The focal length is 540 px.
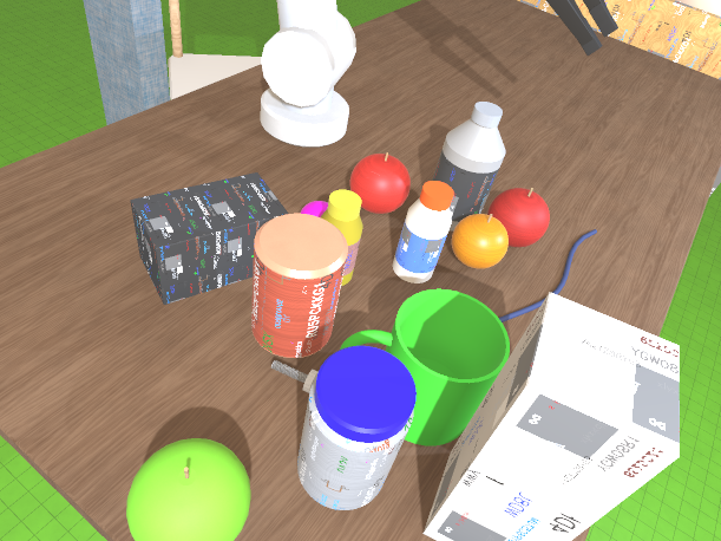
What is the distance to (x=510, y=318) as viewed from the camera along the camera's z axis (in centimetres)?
55.0

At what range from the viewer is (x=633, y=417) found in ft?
0.817

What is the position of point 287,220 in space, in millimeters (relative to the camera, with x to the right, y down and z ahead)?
(-59, -41, 437)

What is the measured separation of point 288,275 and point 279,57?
354mm

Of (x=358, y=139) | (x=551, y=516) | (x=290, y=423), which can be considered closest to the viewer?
(x=551, y=516)

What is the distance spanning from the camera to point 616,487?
0.885 feet

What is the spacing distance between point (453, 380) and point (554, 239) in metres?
0.354

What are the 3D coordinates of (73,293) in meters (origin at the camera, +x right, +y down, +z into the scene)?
(-0.259, 0.021, 0.487)

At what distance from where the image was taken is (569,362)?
26.6 centimetres

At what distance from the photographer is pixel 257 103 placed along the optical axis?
0.768 metres

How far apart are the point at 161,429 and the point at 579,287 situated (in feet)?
1.493

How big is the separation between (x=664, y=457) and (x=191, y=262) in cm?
38.0

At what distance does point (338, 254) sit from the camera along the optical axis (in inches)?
16.50

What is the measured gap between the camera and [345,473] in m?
0.343

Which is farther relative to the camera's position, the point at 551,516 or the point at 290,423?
the point at 290,423

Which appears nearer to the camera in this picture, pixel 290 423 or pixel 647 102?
pixel 290 423

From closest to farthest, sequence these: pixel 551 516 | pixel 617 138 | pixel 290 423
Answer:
pixel 551 516 → pixel 290 423 → pixel 617 138

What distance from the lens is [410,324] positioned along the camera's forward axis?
1.479 ft

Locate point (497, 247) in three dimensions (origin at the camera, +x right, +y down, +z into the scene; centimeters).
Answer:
(14.3, -2.4, 56.3)

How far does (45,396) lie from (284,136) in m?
0.418

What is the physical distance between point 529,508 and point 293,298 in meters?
0.216

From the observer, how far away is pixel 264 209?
50.0cm
